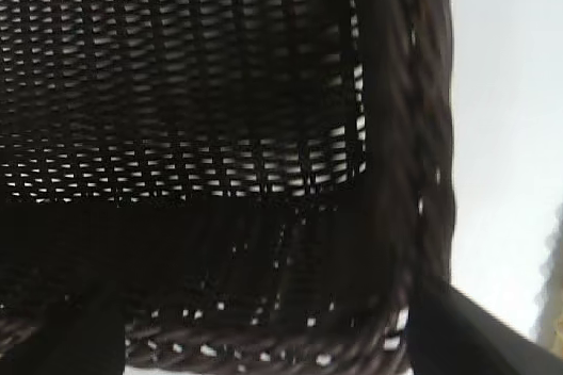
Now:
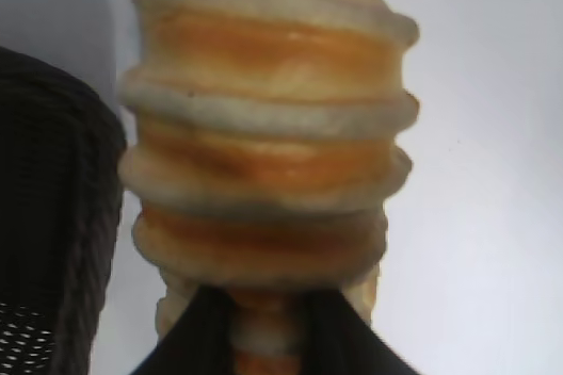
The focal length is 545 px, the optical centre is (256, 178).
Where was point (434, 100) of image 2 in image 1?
out of view
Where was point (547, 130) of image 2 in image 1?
out of view
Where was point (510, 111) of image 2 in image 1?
out of view
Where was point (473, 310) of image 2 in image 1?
out of view
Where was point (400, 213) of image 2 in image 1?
out of view
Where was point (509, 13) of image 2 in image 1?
out of view
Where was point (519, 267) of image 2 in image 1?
out of view
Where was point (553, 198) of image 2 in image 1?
out of view
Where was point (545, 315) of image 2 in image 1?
out of view
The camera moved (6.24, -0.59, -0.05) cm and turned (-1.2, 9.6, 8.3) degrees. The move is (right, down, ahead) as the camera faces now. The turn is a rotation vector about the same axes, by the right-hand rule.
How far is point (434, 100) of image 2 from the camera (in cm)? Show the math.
In image 1: out of view, so can't triangulate
Estimated depth ≈ 30.3 cm
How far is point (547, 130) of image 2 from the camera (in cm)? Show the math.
In image 1: out of view, so can't triangulate
Estimated depth ≈ 30.7 cm
